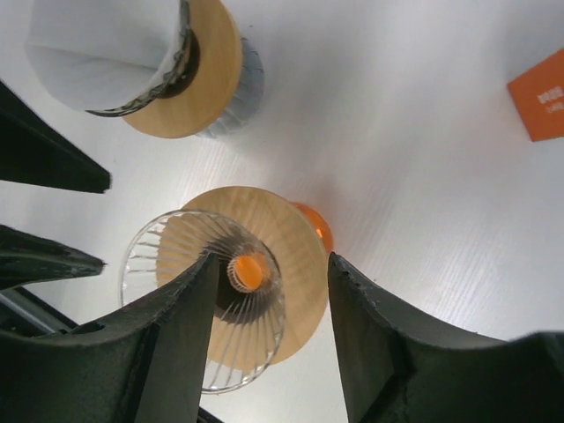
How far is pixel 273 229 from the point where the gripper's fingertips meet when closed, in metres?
0.066

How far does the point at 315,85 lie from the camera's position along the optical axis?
34.0cm

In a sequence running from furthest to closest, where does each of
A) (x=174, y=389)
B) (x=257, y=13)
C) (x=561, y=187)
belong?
(x=257, y=13) → (x=561, y=187) → (x=174, y=389)

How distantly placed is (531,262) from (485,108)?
139 mm

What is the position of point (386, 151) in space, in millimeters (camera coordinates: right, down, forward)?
(98, -60, 325)

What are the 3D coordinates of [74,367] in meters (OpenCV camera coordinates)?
(-0.028, 0.021, 0.046)

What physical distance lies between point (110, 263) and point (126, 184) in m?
0.101

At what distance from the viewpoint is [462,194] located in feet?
1.012

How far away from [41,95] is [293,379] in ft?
1.523

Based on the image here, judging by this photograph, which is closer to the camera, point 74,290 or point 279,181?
point 279,181

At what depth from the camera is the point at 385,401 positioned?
0.241 feet

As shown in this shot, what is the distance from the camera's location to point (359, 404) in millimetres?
94

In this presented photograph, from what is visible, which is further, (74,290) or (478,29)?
(74,290)

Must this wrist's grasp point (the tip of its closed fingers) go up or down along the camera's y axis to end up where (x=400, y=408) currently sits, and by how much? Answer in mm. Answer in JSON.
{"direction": "down", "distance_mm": 18}

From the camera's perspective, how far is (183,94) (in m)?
0.264

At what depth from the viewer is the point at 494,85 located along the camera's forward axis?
0.296 meters

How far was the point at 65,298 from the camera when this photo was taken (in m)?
0.448

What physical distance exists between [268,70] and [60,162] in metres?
0.251

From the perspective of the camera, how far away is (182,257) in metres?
0.232

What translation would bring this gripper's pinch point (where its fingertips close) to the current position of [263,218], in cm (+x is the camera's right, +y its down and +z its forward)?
(-0.7, -1.8, 6.6)

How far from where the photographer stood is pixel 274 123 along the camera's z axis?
0.354m

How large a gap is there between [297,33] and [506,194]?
24.7 cm

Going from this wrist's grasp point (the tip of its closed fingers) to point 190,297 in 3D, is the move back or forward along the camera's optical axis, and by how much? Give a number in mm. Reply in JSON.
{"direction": "back", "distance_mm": 48}

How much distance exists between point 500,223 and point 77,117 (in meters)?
0.482

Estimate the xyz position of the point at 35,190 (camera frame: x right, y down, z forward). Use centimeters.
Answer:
(-32.6, -3.1, 45.2)

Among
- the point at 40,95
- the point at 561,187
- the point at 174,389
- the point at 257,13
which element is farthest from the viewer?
the point at 40,95
